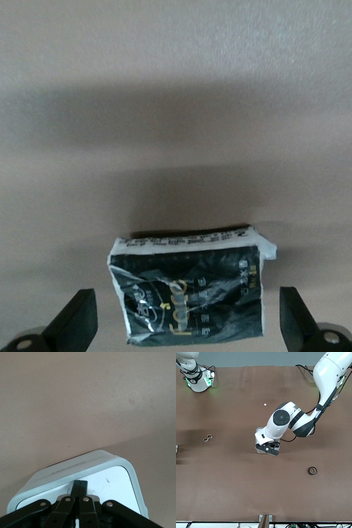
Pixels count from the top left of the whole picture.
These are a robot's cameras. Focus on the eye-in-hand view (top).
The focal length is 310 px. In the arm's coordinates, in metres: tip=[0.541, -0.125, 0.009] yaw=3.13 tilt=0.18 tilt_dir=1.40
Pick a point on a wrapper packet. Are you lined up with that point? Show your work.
Wrapper packet: pixel (188, 296)
Where the gripper would land: (188, 293)
Gap right in the image ≈ 0.001 m
Gap up in the image ≈ 0.009 m
Image right, in the arm's axes = (cos(yaw), sin(yaw)) = (cos(3.13), sin(3.13)) = (-1.000, 0.012)
Image up, in the arm's axes = (-sin(yaw), cos(yaw)) = (-0.012, -1.000)
Move = gap right · image right + gap up · image up = 0.001 · (-1.000, 0.012) + 0.009 · (-0.012, -1.000) = (-0.001, -0.009) m
Goal = tip + move = (0.541, -0.125) + (-0.001, -0.009) = (0.540, -0.134) m
Length of the move = √((-0.001)² + (-0.009)²) = 0.009 m
Lined up (within 0.02 m)? 0.009 < 0.02, so yes
